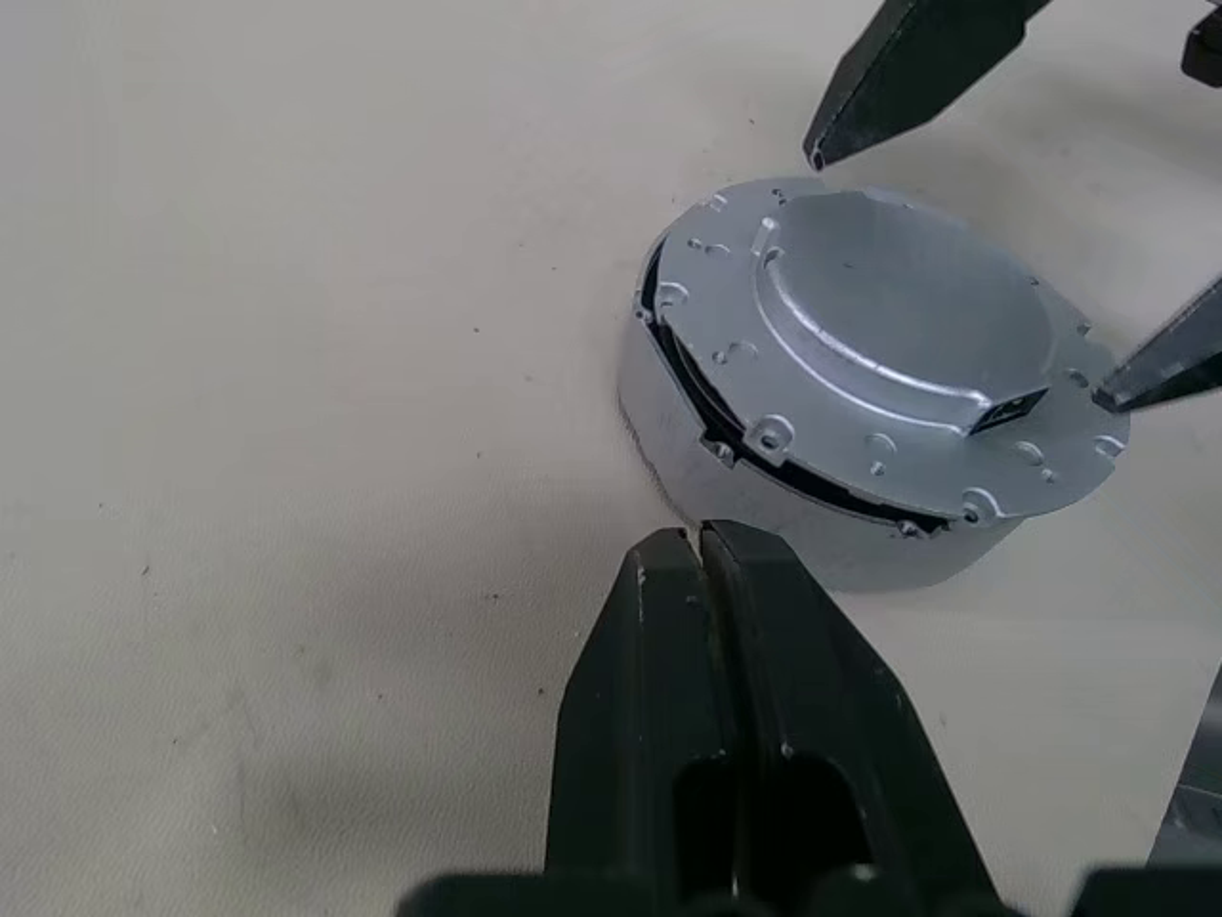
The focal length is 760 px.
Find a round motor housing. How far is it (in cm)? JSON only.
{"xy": [762, 490], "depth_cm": 12.7}
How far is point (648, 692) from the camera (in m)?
0.063
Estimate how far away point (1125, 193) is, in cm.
23.5
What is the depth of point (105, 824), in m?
0.105
